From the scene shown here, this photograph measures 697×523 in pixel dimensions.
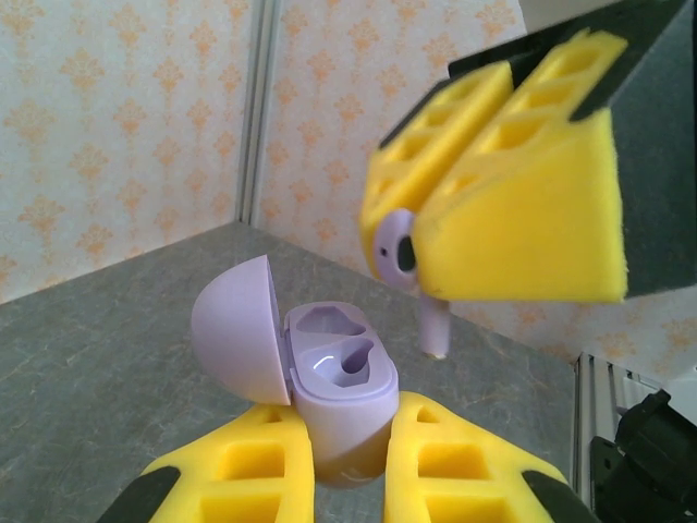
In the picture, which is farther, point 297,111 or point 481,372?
point 297,111

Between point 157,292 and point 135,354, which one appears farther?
point 157,292

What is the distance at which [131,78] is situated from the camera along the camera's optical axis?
0.63 m

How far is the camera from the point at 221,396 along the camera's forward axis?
1.608 ft

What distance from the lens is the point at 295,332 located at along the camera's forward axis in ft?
0.32

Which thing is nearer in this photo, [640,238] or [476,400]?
[640,238]

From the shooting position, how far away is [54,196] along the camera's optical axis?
0.59 metres

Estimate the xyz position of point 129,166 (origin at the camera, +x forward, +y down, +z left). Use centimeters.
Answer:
(67.9, -15.3, 34.1)

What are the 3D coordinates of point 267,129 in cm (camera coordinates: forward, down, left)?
(88.5, -27.6, 15.7)

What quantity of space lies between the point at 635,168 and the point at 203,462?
88mm

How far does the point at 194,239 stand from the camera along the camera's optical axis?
818 millimetres

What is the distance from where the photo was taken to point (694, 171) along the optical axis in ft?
0.28

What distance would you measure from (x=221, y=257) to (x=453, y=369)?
0.44 meters

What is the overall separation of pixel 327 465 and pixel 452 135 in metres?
0.08

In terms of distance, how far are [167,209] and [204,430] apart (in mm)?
468

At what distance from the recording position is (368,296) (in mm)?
755

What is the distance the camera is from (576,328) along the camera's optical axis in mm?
722

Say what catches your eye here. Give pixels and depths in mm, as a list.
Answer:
- lavender charging case (343,376): 90 mm
